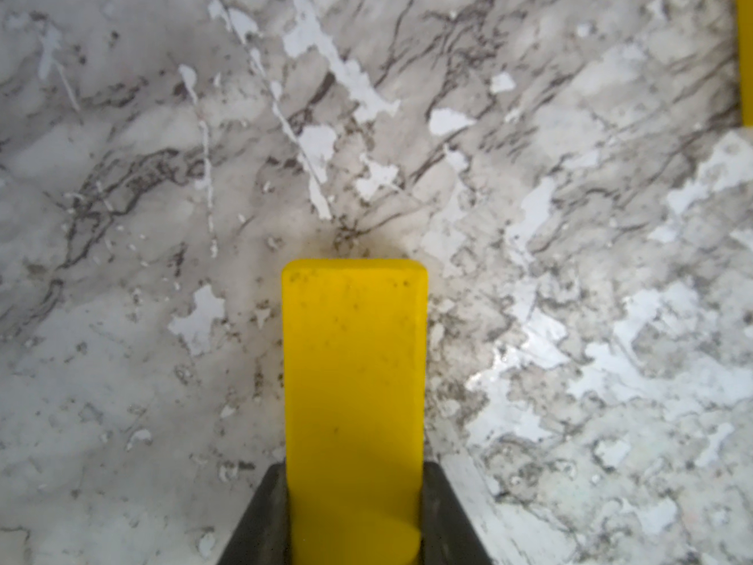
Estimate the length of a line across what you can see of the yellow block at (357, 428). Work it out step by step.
Actual size ≈ 2.7 cm
Edges: (286, 428), (422, 428)
Apparent size = 422 - 286 = 136 px
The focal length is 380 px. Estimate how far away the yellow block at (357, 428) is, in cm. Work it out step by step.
Distance from the camera = focal length * actual size / apparent size = 380 * 2.7 / 136 = 7.5 cm
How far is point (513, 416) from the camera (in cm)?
9.7
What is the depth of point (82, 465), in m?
0.100
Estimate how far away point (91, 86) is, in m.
0.086
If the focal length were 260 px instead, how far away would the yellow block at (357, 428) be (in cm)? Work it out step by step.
Distance from the camera = focal length * actual size / apparent size = 260 * 2.7 / 136 = 5.2 cm
